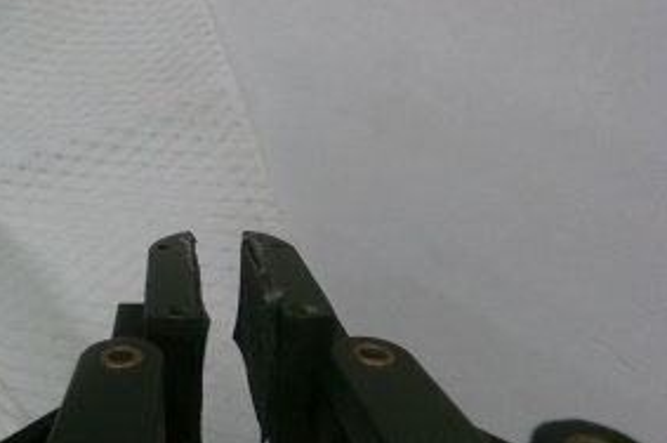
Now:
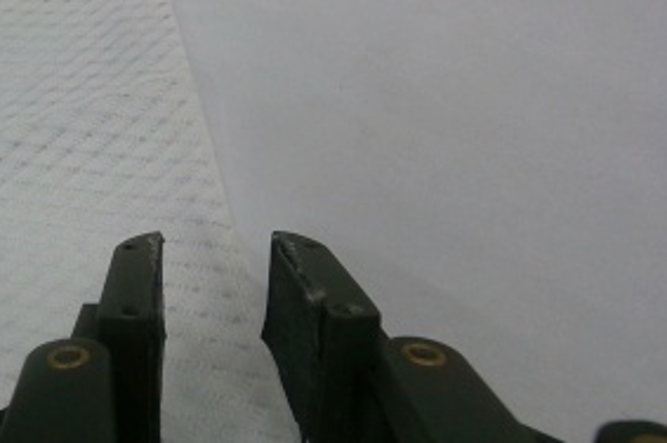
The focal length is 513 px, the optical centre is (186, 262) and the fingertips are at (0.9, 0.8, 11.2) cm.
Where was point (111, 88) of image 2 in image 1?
[171, 96]
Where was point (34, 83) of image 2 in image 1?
[109, 92]
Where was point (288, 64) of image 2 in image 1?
[316, 77]
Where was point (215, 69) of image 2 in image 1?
[256, 80]
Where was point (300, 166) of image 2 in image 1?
[330, 163]
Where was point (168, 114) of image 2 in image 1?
[219, 118]
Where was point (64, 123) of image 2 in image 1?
[134, 127]
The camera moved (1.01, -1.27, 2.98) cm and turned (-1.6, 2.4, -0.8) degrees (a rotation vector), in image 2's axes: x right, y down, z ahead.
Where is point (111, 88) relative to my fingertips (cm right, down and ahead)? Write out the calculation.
Match in image 1: (171, 96)
Lens distortion: small
Without the rotation = (171, 96) rotated by (1.6, -2.4, 0.8) degrees = (152, 79)
Shift in x = 152 - 111 = 41 px
Pixels from centre = 152 - 186 = -34 px
Depth = (focal length * move right - pixels from centre * move ahead) / shift = (513 * 1.01 - (-34) * 2.98) / 41 = (518.13 - (-101.32)) / 41 = 619.45 / 41 = 15.1 cm
Right of the camera = (x - centre x) * depth / focal length = (111 - 186) * 15.1 / 513 = -2.2 cm
Down from the camera = (y - centre y) * depth / focal length = (88 - 262) * 15.1 / 513 = -5.1 cm
From the fingertips = (right, down, depth) - fingertips = (-2.2, -5.1, 15.1) - (0.9, 0.8, 11.2) = (-3.1, -5.9, 3.9) cm
If I closed now, would that point be between the fingertips? no
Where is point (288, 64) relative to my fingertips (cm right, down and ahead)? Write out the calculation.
Match in image 1: (316, 77)
Lens distortion: small
Without the rotation = (316, 77) rotated by (1.6, -2.4, 0.8) degrees = (297, 64)
Shift in x = 297 - 288 = 9 px, too small to triangulate
Estimated depth: about 15.1 cm
Right of the camera = (x - centre x) * depth / focal length = (288 - 186) * 15.1 / 513 = 3.0 cm
Down from the camera = (y - centre y) * depth / focal length = (64 - 262) * 15.1 / 513 = -5.8 cm
From the fingertips = (right, down, depth) - fingertips = (3.0, -5.8, 15.1) - (0.9, 0.8, 11.2) = (2.1, -6.6, 3.9) cm
If I closed now, would that point be between the fingertips? no
